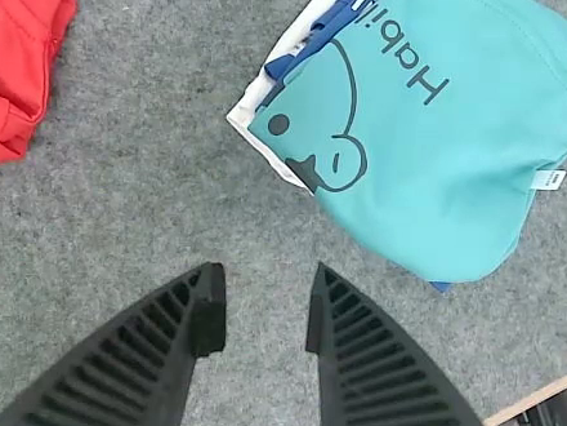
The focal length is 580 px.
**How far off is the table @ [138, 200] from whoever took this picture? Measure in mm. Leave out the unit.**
297

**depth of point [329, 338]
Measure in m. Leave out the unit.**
0.109

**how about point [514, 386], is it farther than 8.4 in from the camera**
yes

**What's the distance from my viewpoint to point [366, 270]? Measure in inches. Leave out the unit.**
13.4

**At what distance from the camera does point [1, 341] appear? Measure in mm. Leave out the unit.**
272

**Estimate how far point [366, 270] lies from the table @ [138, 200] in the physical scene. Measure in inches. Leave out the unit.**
5.4

